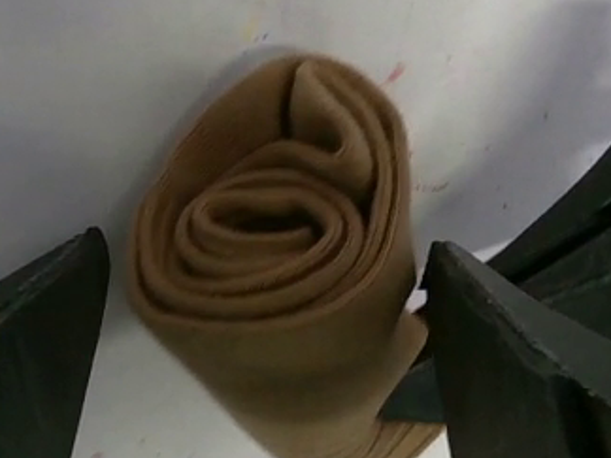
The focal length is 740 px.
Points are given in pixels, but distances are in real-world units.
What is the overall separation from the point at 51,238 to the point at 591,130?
0.623 feet

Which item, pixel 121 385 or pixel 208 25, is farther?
pixel 121 385

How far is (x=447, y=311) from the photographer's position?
13.1 centimetres

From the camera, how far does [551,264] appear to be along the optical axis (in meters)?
0.170

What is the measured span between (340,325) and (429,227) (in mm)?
81

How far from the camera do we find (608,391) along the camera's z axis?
0.254 ft

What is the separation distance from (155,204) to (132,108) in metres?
0.020

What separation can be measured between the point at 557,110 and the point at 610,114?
0.111 ft

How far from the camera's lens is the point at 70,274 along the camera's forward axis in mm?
126

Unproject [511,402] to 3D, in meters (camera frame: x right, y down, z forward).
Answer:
(0.026, 0.021, 0.093)

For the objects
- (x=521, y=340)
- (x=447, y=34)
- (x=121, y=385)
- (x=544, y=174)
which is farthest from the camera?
(x=544, y=174)

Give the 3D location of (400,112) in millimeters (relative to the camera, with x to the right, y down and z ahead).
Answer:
(25, -31, 194)

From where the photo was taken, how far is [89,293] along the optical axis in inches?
5.41

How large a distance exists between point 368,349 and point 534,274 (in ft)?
0.143

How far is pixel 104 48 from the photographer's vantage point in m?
0.136

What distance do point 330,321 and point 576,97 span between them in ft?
0.465

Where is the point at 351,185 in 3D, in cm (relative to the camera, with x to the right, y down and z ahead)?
(1.0, -0.9, 15.2)

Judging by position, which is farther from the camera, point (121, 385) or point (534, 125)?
point (534, 125)

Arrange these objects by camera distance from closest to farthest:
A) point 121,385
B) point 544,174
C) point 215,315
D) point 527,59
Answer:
point 215,315 → point 121,385 → point 527,59 → point 544,174

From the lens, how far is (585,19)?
0.751 ft

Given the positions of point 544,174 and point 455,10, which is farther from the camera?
point 544,174

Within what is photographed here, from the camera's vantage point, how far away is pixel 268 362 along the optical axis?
5.86 inches

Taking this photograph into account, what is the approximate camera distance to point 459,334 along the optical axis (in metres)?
0.123
